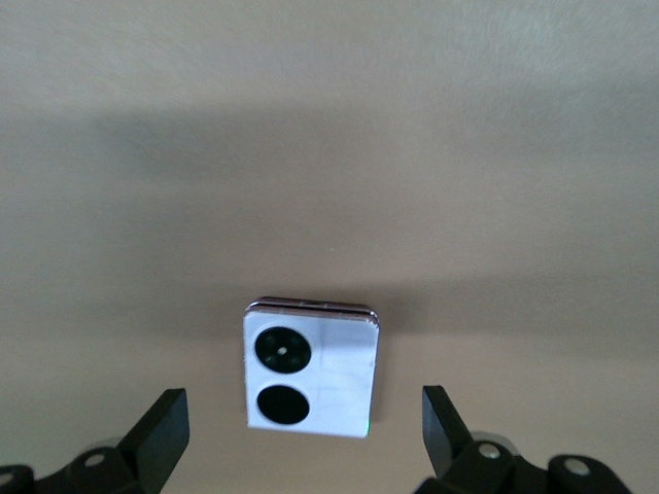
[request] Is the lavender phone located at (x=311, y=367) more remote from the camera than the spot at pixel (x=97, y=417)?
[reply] no
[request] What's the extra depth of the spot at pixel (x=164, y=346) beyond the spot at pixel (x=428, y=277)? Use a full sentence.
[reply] The range offset of the spot at pixel (x=164, y=346) beyond the spot at pixel (x=428, y=277) is 3.3 cm.
